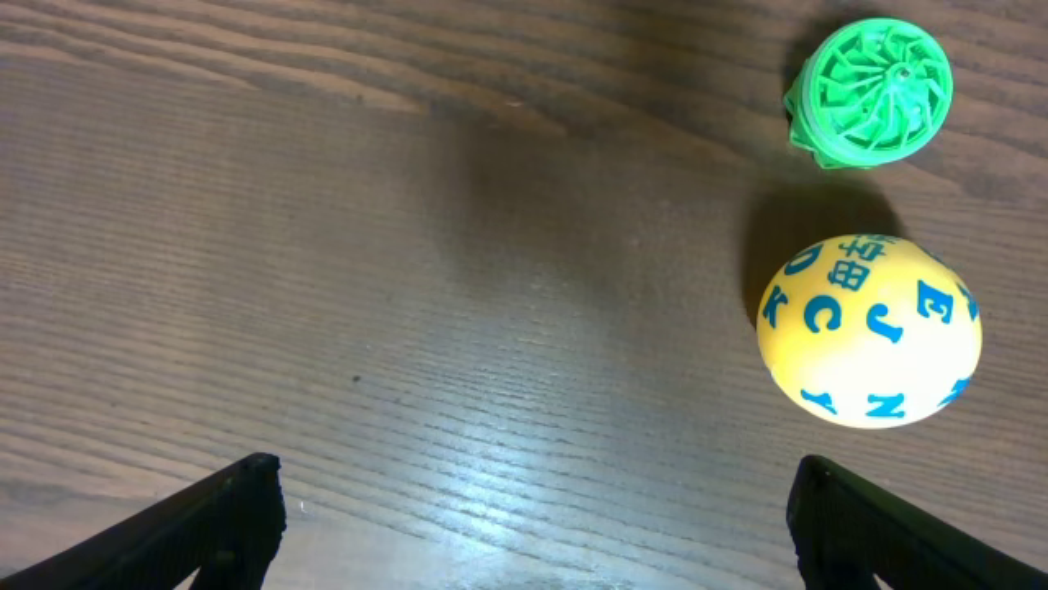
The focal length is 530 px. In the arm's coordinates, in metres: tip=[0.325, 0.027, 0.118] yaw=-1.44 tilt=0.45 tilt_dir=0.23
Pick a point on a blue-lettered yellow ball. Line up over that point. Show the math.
Blue-lettered yellow ball: pixel (868, 312)
Going straight down, the gripper lands at: (539, 373)
Error right in the image: about 0.099 m
Error up in the image: about 0.030 m
Image right, in the arm's axes = (cos(yaw), sin(yaw)) = (cos(-1.44), sin(-1.44)) = (0.130, -0.991)
Image up, in the arm's axes = (-sin(yaw), cos(yaw)) = (0.991, 0.130)
Move = error right * image right + error up * image up = 0.099 * (0.130, -0.991) + 0.030 * (0.991, 0.130) = (0.043, -0.094) m
Target = tip + move = (0.325, 0.027) + (0.043, -0.094) = (0.368, -0.067) m
Distance to move = sqrt(0.043^2 + (-0.094)^2) = 0.103 m
Lined up to begin with (within 0.02 m)? 0.103 >= 0.02, so no
